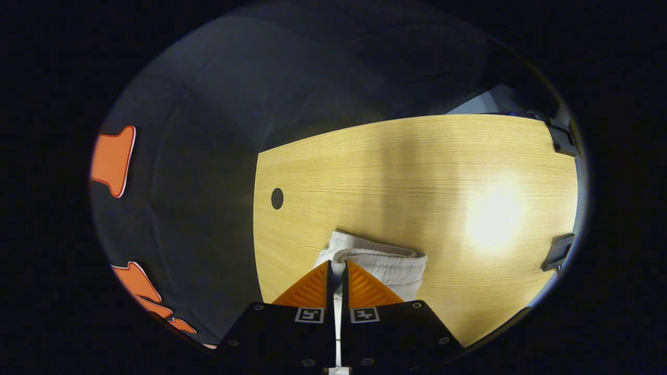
Operator: How far is the spot at (436, 170) from where the picture was taken?
[A] 18.2 centimeters
[B] 57.1 centimeters
[C] 39.0 centimeters
[D] 26.7 centimeters
Robot: A
Operator: Which of these is closer to the viewer: the spot at (441, 236) or the spot at (257, 92)?
[A] the spot at (441, 236)
[B] the spot at (257, 92)
Robot: A
Operator: Using depth, how far is the spot at (405, 100) from the spot at (436, 170)?
[A] 53.1 centimeters
[B] 90.0 centimeters
Robot: A
